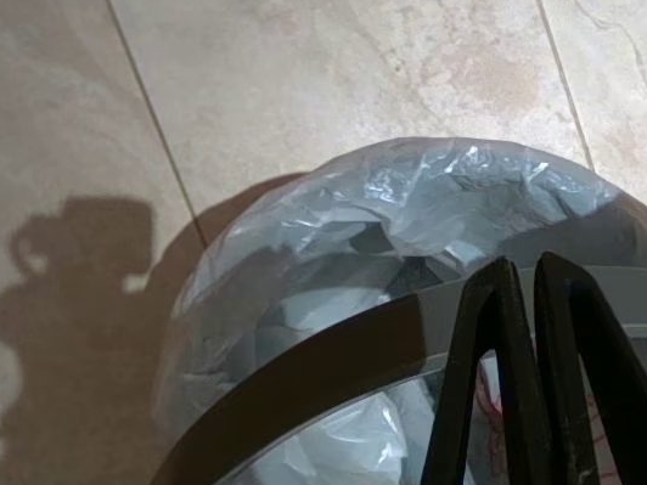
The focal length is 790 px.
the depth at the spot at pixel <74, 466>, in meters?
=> Roughly 0.609m.
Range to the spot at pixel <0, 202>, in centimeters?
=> Roughly 60.5cm.
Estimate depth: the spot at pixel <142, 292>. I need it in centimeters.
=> Roughly 60.9cm.
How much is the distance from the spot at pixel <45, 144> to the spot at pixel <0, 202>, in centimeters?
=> Roughly 5.2cm.
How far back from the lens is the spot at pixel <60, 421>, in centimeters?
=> Roughly 60.9cm.
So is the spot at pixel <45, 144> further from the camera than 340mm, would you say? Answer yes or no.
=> Yes.
